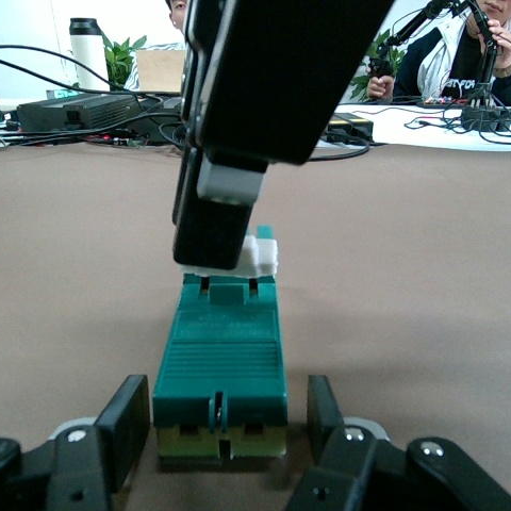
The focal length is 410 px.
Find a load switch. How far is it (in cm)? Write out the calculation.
Pixel: (220, 368)
Edges: (159, 369), (284, 369)
Size in the image = 284 - 159 = 125 px
True size ≈ 4.3 cm
Depth = focal length × true size / size in the image = 410 × 4.3 / 125 = 14.1 cm
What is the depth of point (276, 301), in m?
0.176
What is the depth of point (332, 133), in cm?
67.7
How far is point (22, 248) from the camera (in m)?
0.298
